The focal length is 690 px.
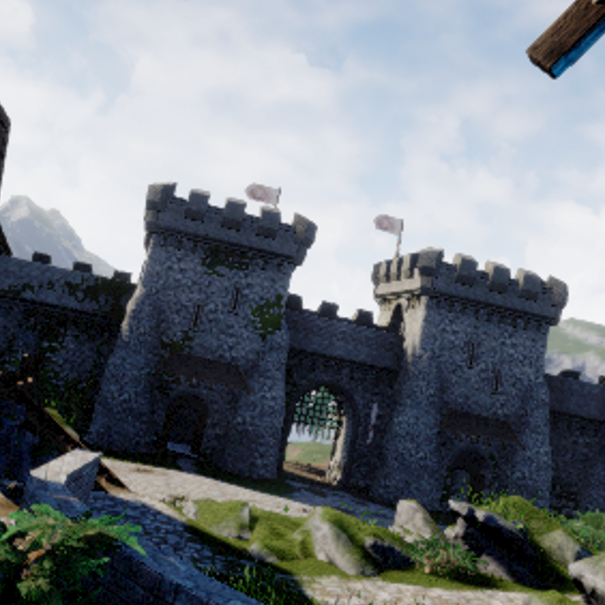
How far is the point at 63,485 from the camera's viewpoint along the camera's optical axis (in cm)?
909

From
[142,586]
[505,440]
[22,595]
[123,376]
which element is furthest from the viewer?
[505,440]

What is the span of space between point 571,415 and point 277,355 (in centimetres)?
2309

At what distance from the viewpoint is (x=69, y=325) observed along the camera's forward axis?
155 ft

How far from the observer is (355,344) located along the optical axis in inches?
2039

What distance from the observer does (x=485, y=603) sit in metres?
17.3

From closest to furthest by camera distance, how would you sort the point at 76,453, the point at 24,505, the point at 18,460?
the point at 24,505 < the point at 76,453 < the point at 18,460

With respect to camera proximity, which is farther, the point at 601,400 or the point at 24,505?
the point at 601,400

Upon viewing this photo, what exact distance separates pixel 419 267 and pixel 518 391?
447 inches

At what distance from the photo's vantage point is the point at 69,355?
47357 mm

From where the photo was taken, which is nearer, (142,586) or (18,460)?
(142,586)

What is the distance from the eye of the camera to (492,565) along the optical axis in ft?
65.1

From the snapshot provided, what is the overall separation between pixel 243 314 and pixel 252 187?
14.0 meters

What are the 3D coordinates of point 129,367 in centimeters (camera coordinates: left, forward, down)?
(1101, 4440, 374)

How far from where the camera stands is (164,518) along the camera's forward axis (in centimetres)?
2004

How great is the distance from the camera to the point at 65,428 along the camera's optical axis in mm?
24995

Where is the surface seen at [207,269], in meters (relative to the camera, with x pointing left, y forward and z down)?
(6.56, 46.62, -2.58)

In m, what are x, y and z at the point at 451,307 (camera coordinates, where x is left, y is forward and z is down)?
(-10.63, 50.54, -0.05)

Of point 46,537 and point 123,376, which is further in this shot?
point 123,376

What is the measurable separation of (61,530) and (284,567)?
1284 centimetres

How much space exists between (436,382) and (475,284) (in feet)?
25.0

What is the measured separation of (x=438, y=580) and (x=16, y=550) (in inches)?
574

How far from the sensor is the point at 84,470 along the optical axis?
10.9 metres
